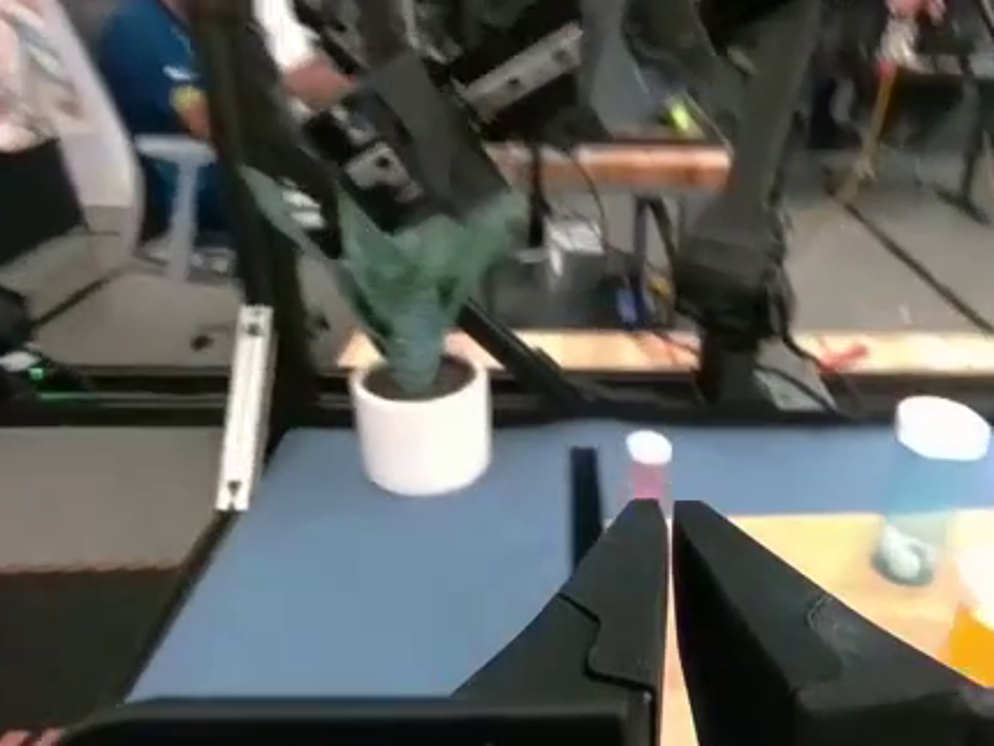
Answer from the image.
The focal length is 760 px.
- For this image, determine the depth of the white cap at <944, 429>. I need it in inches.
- Approximately 9.2 inches.
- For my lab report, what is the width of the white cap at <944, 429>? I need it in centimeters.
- Approximately 3.1 centimeters.
